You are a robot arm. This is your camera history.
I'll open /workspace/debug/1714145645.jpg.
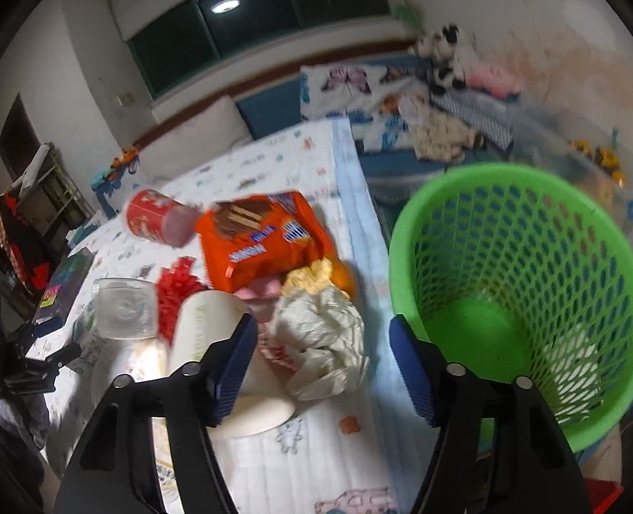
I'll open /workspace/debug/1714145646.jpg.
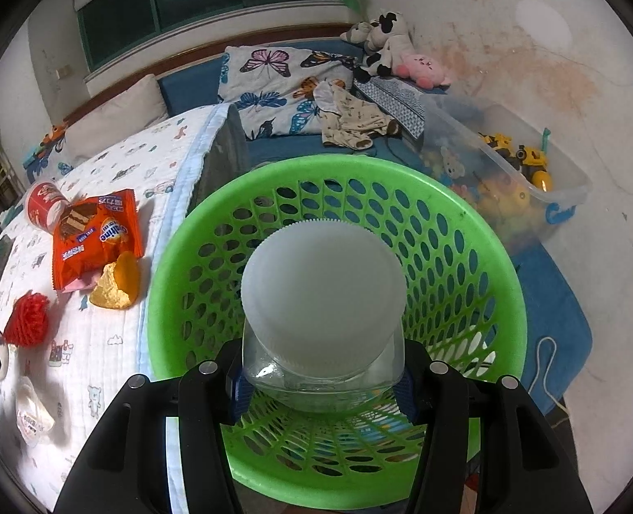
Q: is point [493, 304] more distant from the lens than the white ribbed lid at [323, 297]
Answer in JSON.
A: {"estimate": true}
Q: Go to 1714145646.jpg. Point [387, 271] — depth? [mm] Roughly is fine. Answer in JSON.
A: {"estimate_mm": 71}
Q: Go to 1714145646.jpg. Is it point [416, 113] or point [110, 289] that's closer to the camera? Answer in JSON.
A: {"estimate": "point [110, 289]"}
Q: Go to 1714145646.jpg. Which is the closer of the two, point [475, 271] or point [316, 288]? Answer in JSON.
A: {"estimate": "point [316, 288]"}
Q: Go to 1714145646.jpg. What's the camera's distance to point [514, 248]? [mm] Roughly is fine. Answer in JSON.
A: {"estimate_mm": 456}
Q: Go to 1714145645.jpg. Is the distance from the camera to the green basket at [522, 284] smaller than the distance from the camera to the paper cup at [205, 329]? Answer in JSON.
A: {"estimate": false}
